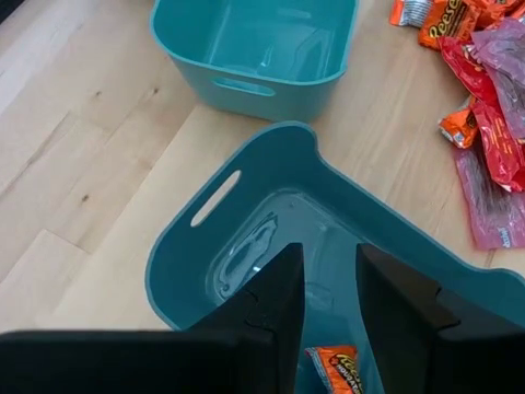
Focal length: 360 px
Input: Which direction, left or right, would you tug the orange wrapper located at x=452, y=18 to get it farther from the middle of the image?
Output: right
Input: Suppose the orange wrapper located at x=452, y=18 moved straight down the image without any sideways drift. Would it end up in the right half of the frame?
Output: yes
